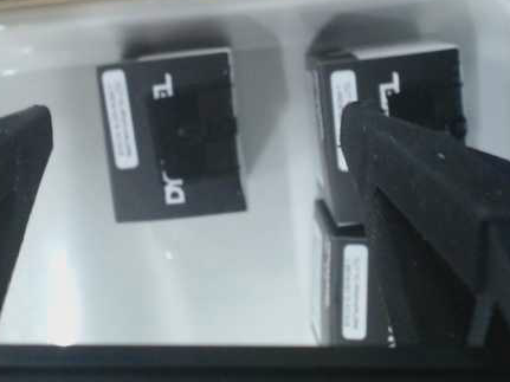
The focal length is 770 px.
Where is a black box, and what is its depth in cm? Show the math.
Position in the image: (175, 134)
Edge pixels: (163, 56), (180, 218)
Apparent size = sqrt((180 - 163)^2 + (218 - 56)^2) = 163 px
Real size: about 5.7 cm
Depth = focal length * real size / apparent size = 770 * 5.7 / 163 = 26.9 cm
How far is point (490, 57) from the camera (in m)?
0.29
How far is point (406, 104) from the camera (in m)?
0.26
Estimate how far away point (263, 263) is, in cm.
32.9
